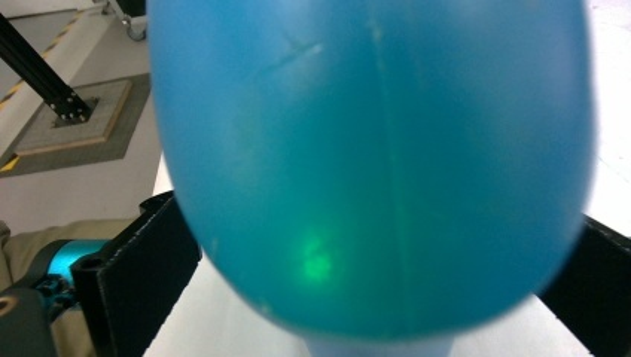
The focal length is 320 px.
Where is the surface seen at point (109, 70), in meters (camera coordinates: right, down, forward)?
(-1.212, -0.633, 1.894)

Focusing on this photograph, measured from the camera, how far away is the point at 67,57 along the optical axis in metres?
2.115

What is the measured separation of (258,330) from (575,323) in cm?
13.7

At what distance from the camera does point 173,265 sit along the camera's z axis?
84 millimetres

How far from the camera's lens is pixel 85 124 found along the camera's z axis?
4.997 feet

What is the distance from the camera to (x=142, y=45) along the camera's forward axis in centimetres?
204.4

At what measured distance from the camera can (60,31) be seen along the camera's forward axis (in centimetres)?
243.7

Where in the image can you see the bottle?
[372, 162]

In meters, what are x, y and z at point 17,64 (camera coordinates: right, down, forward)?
(-1.271, -0.483, 1.374)

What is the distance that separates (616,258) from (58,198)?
63.28 inches

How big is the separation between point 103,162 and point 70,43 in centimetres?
149.5

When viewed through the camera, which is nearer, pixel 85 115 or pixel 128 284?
pixel 128 284

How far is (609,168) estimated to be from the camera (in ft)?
0.638

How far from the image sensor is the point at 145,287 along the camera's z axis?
0.237ft

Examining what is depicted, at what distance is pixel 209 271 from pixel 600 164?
0.247m

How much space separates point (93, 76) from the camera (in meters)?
1.880

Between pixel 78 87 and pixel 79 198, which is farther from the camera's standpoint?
pixel 78 87
